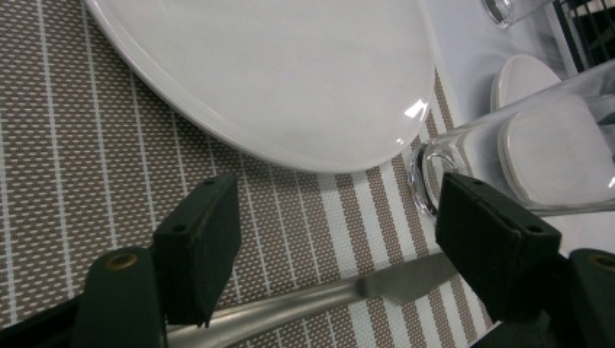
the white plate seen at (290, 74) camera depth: 166 millimeters.
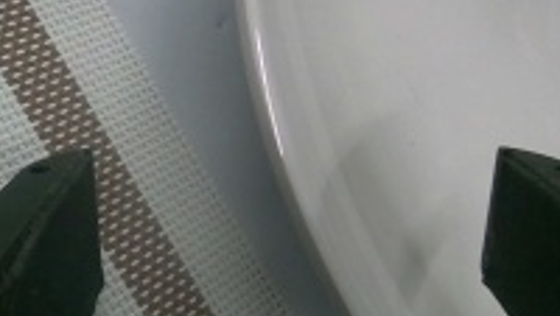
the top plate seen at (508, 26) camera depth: 178 millimeters.
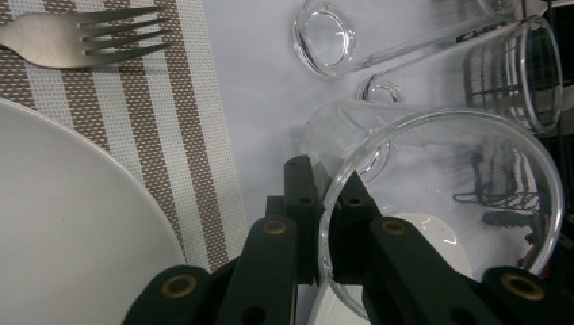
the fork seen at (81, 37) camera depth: 131 millimeters.
